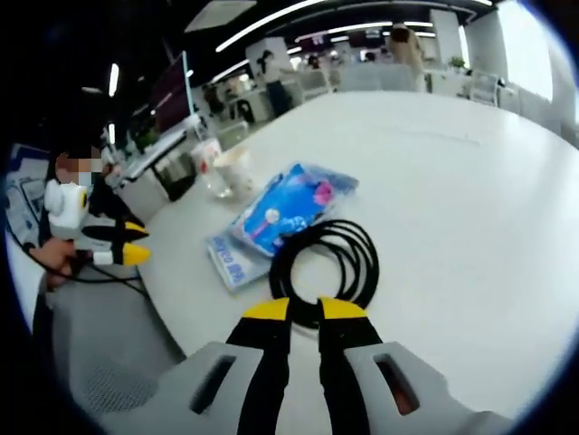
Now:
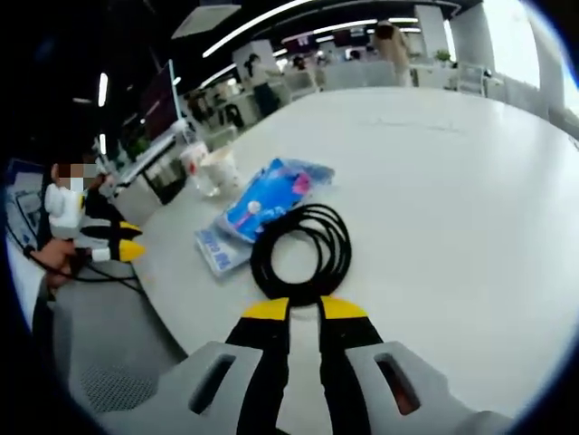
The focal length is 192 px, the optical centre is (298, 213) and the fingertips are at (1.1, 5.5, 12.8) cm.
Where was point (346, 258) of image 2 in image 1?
[372, 281]
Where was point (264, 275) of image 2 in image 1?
[283, 292]
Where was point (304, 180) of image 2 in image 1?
[326, 190]
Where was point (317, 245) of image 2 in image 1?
[340, 262]
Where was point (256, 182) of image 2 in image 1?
[273, 188]
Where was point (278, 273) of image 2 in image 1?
[297, 291]
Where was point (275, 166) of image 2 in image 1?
[295, 172]
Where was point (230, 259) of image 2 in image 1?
[244, 272]
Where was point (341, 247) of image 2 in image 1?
[368, 270]
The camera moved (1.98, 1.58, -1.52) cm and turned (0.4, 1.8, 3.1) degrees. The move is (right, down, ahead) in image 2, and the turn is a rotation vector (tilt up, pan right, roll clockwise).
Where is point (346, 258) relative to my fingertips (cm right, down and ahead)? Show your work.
Same point in image 1: (372, 281)
Lens distortion: too large to triangulate
Estimated depth ≈ 17.8 cm
Right of the camera ≈ 4.7 cm
Down from the camera ≈ 4.3 cm
Offset = (right, down, depth) - fingertips = (4.7, 4.3, 17.8) - (1.1, 5.5, 12.8) = (3.6, -1.2, 5.0) cm
Is that point where the fingertips would close? no
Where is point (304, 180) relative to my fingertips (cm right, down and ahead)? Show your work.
Same point in image 1: (326, 190)
Lens distortion: small
Without the rotation = (326, 190) rotated by (-0.4, -1.8, -3.1) degrees = (319, 190)
Disparity in x = 319 - 304 = 15 px
Pixels from centre = 319 - 298 = 21 px
Depth = (focal length × move right - pixels from centre × move ahead) / disparity = (192 × 1.98 - 21 × (-1.52)) / 15 = (380.16 - (-31.92)) / 15 = 412.08 / 15 = 27.5 cm
Right of the camera = (x - centre x) × depth / focal length = (304 - 298) × 27.5 / 192 = 0.9 cm
Down from the camera = (y - centre y) × depth / focal length = (180 - 213) × 27.5 / 192 = -4.7 cm
Offset = (right, down, depth) - fingertips = (0.9, -4.7, 27.5) - (1.1, 5.5, 12.8) = (-0.2, -10.2, 14.7) cm
Is that point where the fingertips would close? no
